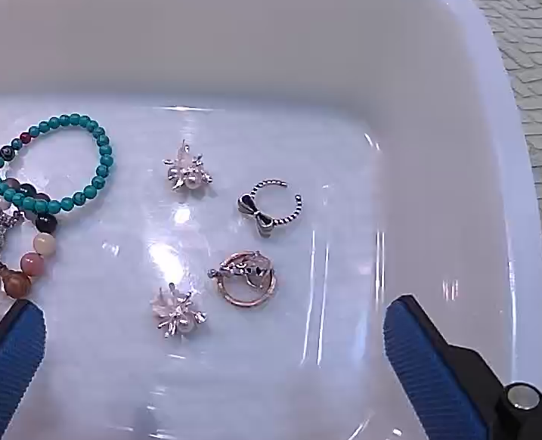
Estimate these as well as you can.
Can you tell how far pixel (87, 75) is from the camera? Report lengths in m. Roughly 0.200 m.
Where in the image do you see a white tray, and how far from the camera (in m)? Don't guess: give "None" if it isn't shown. (503, 96), 0.126 m
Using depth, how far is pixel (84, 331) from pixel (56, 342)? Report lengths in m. 0.012 m or so.
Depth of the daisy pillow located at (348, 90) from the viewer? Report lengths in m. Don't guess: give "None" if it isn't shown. None
